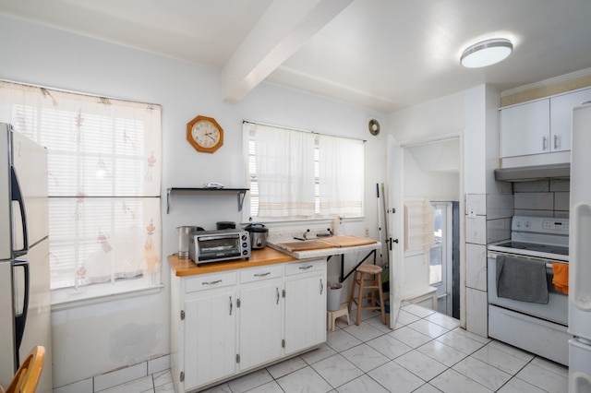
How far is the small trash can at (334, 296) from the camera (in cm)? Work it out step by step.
Edge pixels: (335, 282), (333, 311)
Physical size ≈ 33.4 cm
Size in the image = sqrt((335 - 333)^2 + (311 - 282)^2) = 29 px
Focal length ≈ 260 px
Depth = focal length * physical size / size in the image = 260 * 33.4 / 29 = 299.4 cm
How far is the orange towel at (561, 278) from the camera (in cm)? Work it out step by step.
Edge pixels: (561, 263), (560, 292)
Physical size ≈ 23.0 cm
Size in the image = sqrt((561 - 560)^2 + (292 - 263)^2) = 29 px
Depth = focal length * physical size / size in the image = 260 * 23.0 / 29 = 206.2 cm
